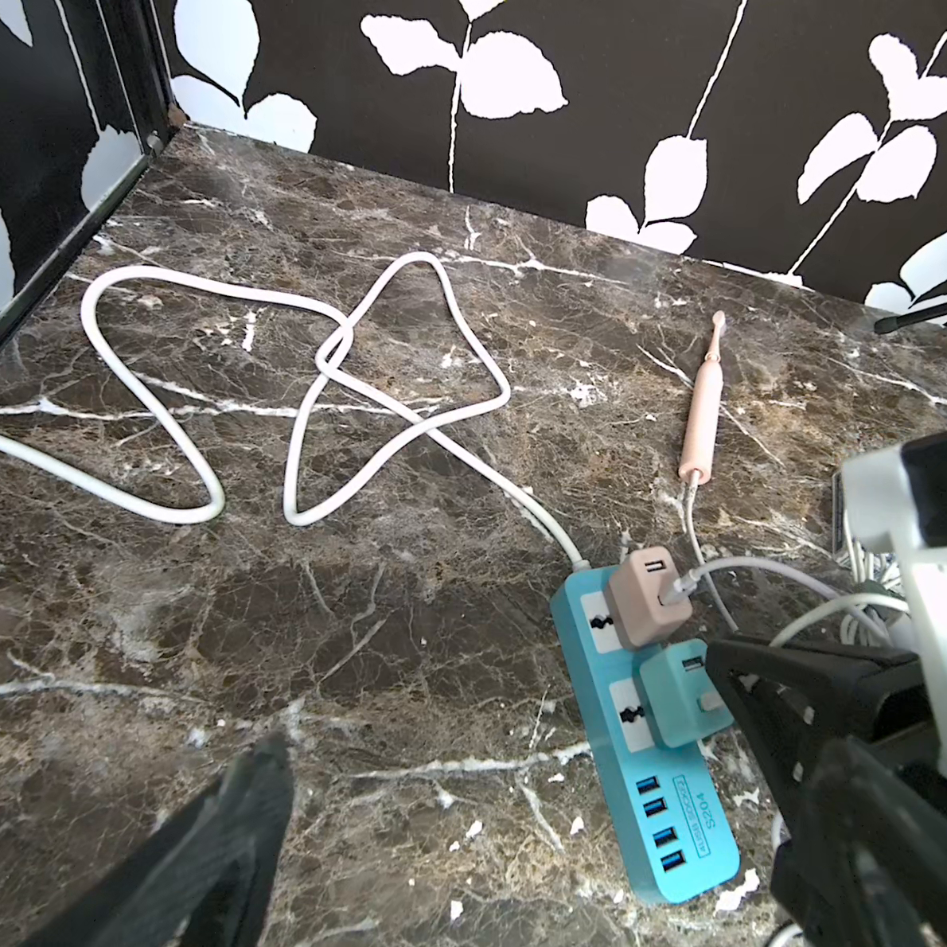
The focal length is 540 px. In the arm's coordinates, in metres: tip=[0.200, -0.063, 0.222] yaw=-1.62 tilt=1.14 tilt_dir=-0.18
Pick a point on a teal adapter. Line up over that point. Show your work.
Teal adapter: pixel (679, 695)
Going straight down, the gripper lands at: (422, 850)
Error right in the image: about 0.109 m
Error up in the image: about 0.056 m
Image right, in the arm's axes = (cos(yaw), sin(yaw)) = (cos(-1.62), sin(-1.62)) = (-0.049, -0.999)
Image up, in the arm's axes = (-sin(yaw), cos(yaw)) = (0.999, -0.049)
Move = error right * image right + error up * image up = 0.109 * (-0.049, -0.999) + 0.056 * (0.999, -0.049) = (0.051, -0.112) m
Target = tip + move = (0.200, -0.063) + (0.051, -0.112) = (0.251, -0.175) m
Length of the move = sqrt(0.051^2 + (-0.112)^2) = 0.123 m
Lined up to begin with (within 0.02 m)? 0.123 >= 0.02, so no
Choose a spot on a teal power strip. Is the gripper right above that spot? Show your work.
Teal power strip: pixel (666, 835)
Going straight down, the gripper lands at: (422, 850)
Error right in the image: about 0.117 m
Error up in the image: about 0.006 m
Image right, in the arm's axes = (cos(yaw), sin(yaw)) = (cos(-1.62), sin(-1.62)) = (-0.049, -0.999)
Image up, in the arm's axes = (-sin(yaw), cos(yaw)) = (0.999, -0.049)
Move = error right * image right + error up * image up = 0.117 * (-0.049, -0.999) + 0.006 * (0.999, -0.049) = (0.000, -0.117) m
Target = tip + move = (0.200, -0.063) + (0.000, -0.117) = (0.200, -0.180) m
Length of the move = sqrt(0.000^2 + (-0.117)^2) = 0.117 m
Lined up (within 0.02 m)? 0.117 >= 0.02, so no
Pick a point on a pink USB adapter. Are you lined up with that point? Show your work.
Pink USB adapter: pixel (646, 594)
Going straight down, the gripper lands at: (422, 850)
Error right in the image: about 0.096 m
Error up in the image: about 0.103 m
Image right, in the arm's axes = (cos(yaw), sin(yaw)) = (cos(-1.62), sin(-1.62)) = (-0.049, -0.999)
Image up, in the arm's axes = (-sin(yaw), cos(yaw)) = (0.999, -0.049)
Move = error right * image right + error up * image up = 0.096 * (-0.049, -0.999) + 0.103 * (0.999, -0.049) = (0.098, -0.101) m
Target = tip + move = (0.200, -0.063) + (0.098, -0.101) = (0.298, -0.164) m
Length of the move = sqrt(0.098^2 + (-0.101)^2) = 0.141 m
Lined up (within 0.02 m)? 0.141 >= 0.02, so no
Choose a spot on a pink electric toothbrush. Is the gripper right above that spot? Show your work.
Pink electric toothbrush: pixel (701, 421)
Going straight down, the gripper lands at: (422, 850)
Error right in the image: about 0.195 m
Error up in the image: about 0.286 m
Image right, in the arm's axes = (cos(yaw), sin(yaw)) = (cos(-1.62), sin(-1.62)) = (-0.049, -0.999)
Image up, in the arm's axes = (-sin(yaw), cos(yaw)) = (0.999, -0.049)
Move = error right * image right + error up * image up = 0.195 * (-0.049, -0.999) + 0.286 * (0.999, -0.049) = (0.276, -0.209) m
Target = tip + move = (0.200, -0.063) + (0.276, -0.209) = (0.476, -0.272) m
Length of the move = sqrt(0.276^2 + (-0.209)^2) = 0.346 m
Lined up (within 0.02 m)? 0.346 >= 0.02, so no
